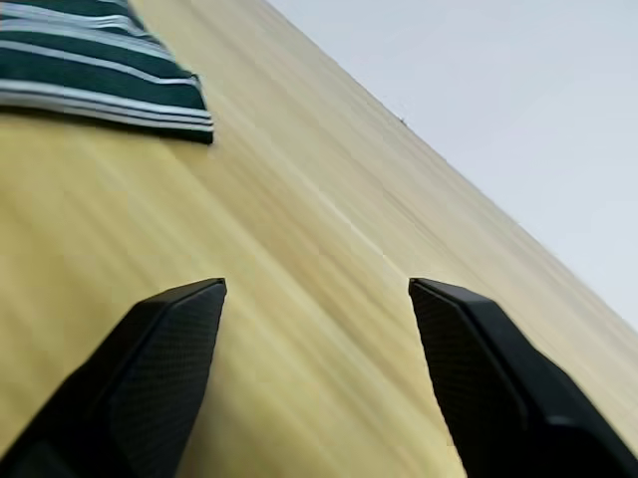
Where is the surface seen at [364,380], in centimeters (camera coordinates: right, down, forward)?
(2.0, 5.5, 13.6)

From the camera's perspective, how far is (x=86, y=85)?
0.14 m

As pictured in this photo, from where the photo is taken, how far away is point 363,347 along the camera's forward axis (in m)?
0.15

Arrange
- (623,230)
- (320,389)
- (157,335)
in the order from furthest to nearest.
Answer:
(623,230) → (320,389) → (157,335)

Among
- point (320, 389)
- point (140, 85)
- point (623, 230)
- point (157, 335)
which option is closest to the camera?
point (157, 335)

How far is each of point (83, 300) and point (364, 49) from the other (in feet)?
1.98

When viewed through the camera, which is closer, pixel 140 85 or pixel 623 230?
pixel 140 85

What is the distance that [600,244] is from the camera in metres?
0.45

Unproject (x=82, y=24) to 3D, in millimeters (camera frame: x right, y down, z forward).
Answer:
(-136, -133, 169)

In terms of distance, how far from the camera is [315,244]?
181 millimetres

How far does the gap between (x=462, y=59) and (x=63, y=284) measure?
579 mm

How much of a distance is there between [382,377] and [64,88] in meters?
0.20

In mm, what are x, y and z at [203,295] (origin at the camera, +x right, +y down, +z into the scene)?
(-33, 11, 87)

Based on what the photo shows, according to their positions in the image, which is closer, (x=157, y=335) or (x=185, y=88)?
(x=157, y=335)

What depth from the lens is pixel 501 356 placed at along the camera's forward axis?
0.185 feet

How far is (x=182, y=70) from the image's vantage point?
0.642 ft

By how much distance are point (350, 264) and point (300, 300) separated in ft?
0.17

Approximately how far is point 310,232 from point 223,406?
0.11 m

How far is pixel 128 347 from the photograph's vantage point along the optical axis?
6.0 cm

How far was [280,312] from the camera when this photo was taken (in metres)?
0.14

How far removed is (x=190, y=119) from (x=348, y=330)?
14.8 cm

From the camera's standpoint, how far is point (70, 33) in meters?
0.16

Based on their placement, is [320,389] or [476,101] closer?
[320,389]
